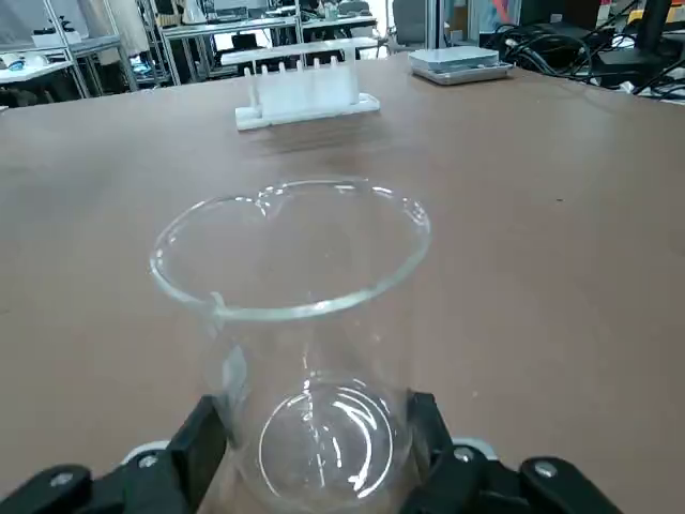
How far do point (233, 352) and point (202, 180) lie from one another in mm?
285

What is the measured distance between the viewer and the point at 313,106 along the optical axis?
2.038ft

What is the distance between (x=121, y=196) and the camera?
1.395ft

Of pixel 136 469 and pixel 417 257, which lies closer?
pixel 136 469

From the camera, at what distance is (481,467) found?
0.320ft

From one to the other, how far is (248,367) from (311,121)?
489 millimetres

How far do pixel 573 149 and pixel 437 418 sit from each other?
401 mm

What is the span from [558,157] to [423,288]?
0.847 ft

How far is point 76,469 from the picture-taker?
0.326 feet

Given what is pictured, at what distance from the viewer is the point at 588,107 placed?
0.549m

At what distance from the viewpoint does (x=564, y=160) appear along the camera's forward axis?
402 mm

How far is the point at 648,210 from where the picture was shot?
30.4 cm

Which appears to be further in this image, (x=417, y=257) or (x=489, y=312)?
(x=417, y=257)

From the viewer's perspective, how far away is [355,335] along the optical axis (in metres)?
0.214

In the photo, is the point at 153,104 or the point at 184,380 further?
the point at 153,104

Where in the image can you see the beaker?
(292, 333)

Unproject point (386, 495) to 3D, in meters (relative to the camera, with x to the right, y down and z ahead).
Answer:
(0.015, 0.085, 0.148)

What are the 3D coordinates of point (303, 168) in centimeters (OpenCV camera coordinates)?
(-4.3, -9.7, 44.5)
